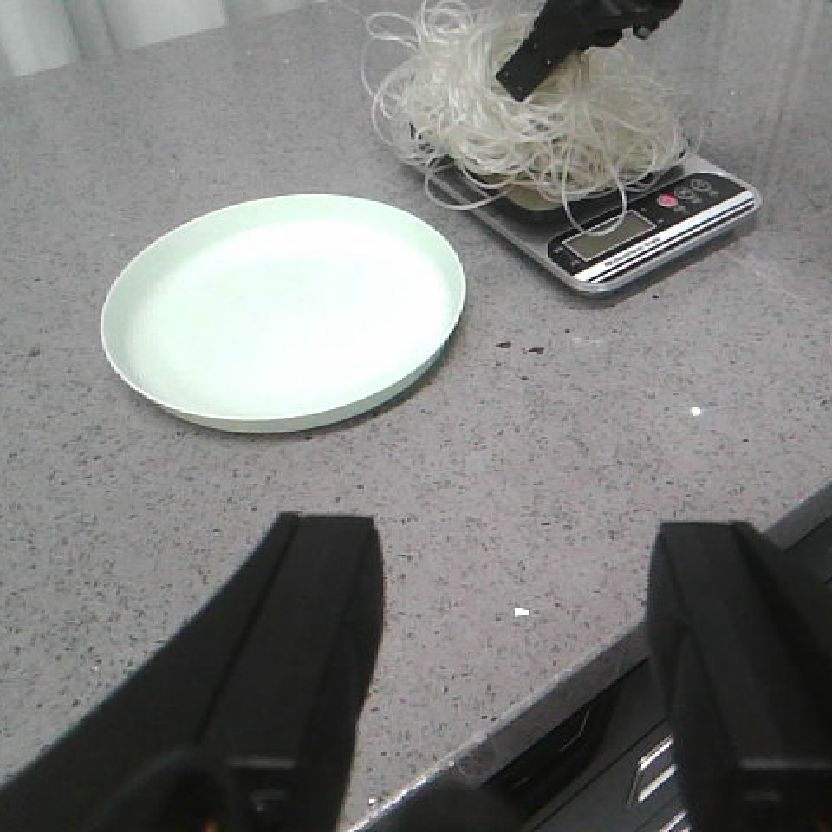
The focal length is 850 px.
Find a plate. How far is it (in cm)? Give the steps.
Location: (279, 311)
Opposite edges: (103, 345), (465, 284)
Size in pixels = √((465 − 103)² + (345 − 284)²) = 367 px
Physical size ≈ 17.8 cm
Distance from the camera = focal length × physical size ÷ size in pixels = 850 × 17.8 ÷ 367 = 41.2 cm
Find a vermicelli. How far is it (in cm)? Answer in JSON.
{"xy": [520, 113], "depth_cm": 45.2}
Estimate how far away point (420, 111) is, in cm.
50.9
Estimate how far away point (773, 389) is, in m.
0.422
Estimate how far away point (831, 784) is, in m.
0.076
